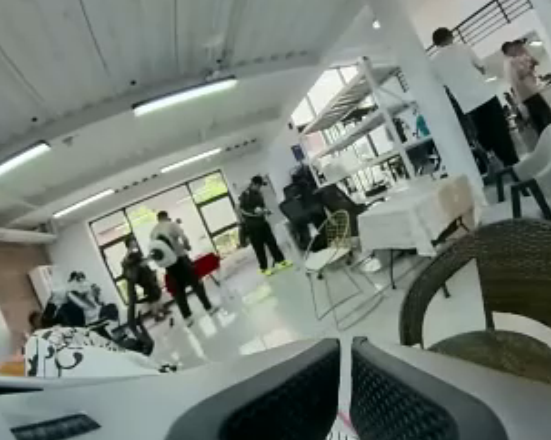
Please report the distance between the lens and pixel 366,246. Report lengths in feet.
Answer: 6.3
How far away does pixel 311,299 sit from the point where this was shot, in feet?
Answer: 8.5
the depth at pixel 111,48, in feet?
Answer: 6.9
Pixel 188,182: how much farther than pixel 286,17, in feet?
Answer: 9.4
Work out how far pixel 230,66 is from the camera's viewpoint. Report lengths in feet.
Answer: 10.5
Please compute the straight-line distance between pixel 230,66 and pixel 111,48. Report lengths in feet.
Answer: 4.8
